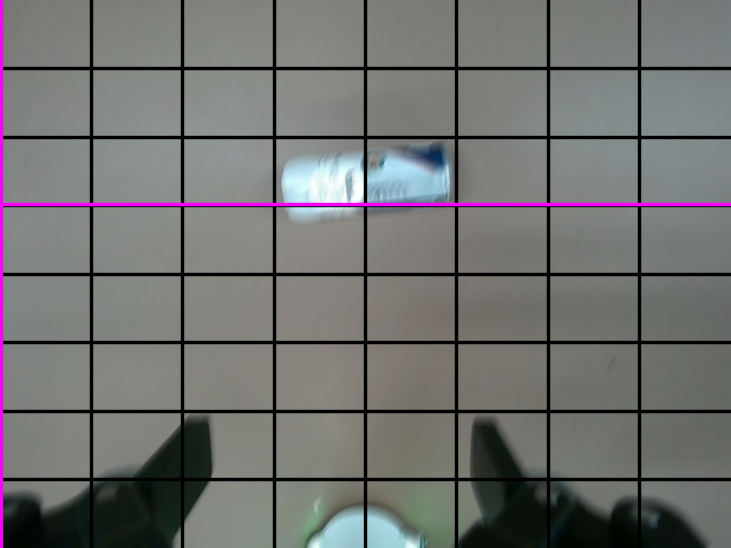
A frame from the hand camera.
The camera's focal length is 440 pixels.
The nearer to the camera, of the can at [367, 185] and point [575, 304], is the can at [367, 185].
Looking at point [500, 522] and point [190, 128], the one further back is point [190, 128].
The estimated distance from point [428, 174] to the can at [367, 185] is 7.9 cm.
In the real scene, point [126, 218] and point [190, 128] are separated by 16.2 cm, point to point.
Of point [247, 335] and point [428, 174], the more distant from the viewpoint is point [247, 335].
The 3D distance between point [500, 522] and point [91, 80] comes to 72.4 cm.
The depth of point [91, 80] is 59.9 cm.
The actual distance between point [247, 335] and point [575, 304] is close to 49.3 cm.
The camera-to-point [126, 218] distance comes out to 63.8 cm.
